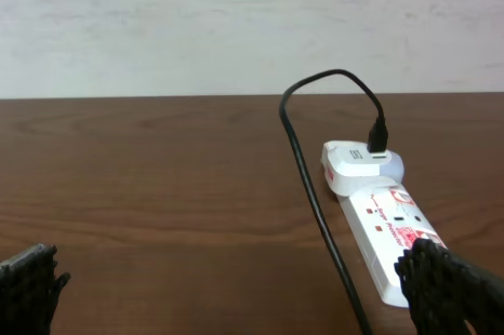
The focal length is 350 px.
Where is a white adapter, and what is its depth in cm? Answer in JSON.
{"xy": [387, 220], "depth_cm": 30.5}
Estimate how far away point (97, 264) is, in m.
0.310
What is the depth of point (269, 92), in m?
0.608
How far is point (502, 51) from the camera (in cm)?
56.6
